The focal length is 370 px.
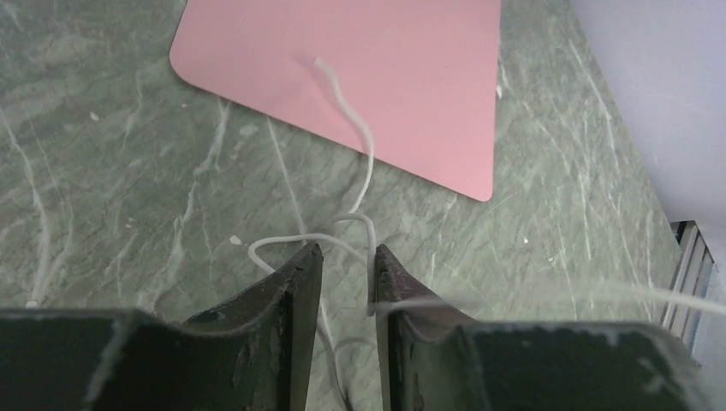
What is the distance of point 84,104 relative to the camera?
0.147m

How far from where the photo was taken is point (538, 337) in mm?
33

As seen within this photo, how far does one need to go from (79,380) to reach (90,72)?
0.163 metres

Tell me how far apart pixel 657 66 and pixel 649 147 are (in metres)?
0.107

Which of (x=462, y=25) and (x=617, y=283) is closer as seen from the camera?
(x=462, y=25)

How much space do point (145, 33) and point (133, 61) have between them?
0.015 meters

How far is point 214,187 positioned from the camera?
6.68 inches

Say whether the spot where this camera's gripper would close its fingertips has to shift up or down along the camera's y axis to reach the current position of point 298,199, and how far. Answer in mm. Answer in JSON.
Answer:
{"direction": "up", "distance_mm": 22}

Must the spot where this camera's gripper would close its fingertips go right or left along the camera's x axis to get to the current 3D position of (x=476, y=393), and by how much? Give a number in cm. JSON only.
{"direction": "right", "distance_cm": 1.6}

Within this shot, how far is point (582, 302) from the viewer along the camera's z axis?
32.4 centimetres

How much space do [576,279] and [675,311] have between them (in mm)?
214

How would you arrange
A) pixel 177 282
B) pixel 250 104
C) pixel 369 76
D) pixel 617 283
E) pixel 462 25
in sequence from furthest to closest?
pixel 617 283 > pixel 462 25 > pixel 369 76 > pixel 250 104 > pixel 177 282

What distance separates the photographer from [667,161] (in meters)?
0.479

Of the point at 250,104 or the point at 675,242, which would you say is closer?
the point at 250,104

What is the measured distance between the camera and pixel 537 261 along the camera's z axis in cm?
29.6

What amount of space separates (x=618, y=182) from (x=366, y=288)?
13.54 inches

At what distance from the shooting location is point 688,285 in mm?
461

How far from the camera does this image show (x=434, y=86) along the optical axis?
0.843 ft

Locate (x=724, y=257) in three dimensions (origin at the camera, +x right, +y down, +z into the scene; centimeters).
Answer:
(50.1, 6.8, 50.5)

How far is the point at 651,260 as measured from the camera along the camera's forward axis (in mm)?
414

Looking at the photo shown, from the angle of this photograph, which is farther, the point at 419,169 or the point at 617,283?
the point at 617,283

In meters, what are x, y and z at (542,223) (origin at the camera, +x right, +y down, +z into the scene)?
(0.150, 0.013, 0.307)

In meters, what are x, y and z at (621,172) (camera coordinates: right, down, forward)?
(0.289, -0.039, 0.407)

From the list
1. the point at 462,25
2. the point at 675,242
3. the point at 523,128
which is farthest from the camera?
the point at 675,242

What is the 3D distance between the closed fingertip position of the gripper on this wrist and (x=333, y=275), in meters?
0.051

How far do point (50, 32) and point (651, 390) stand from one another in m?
0.204

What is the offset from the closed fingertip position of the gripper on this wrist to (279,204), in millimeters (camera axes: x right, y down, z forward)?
(-35, -19, 36)
